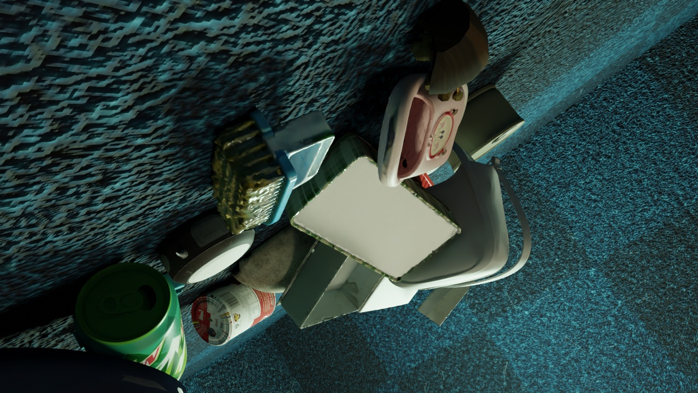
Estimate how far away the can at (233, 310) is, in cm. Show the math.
Opposite edges: (202, 338), (274, 293)
True size ≈ 14.4 cm
Size in the image = √((274 − 202)² + (338 − 293)²) = 85 px
Focal length ≈ 500 px
Depth = focal length × true size ÷ size in the image = 500 × 14.4 ÷ 85 = 84.7 cm
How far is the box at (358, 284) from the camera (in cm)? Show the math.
Opposite edges: (294, 276), (441, 322)
True size ≈ 26.5 cm
Size in the image = √((441 − 294)² + (322 − 276)²) = 154 px
Depth = focal length × true size ÷ size in the image = 500 × 26.5 ÷ 154 = 86.0 cm
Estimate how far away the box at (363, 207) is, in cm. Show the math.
Opposite edges: (328, 151), (443, 244)
True size ≈ 17.0 cm
Size in the image = √((443 − 328)² + (244 − 151)²) = 148 px
Depth = focal length × true size ÷ size in the image = 500 × 17.0 ÷ 148 = 57.4 cm
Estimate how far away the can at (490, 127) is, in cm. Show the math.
Opposite edges: (447, 160), (515, 110)
True size ≈ 13.0 cm
Size in the image = √((515 − 447)² + (160 − 110)²) = 84 px
Depth = focal length × true size ÷ size in the image = 500 × 13.0 ÷ 84 = 77.4 cm
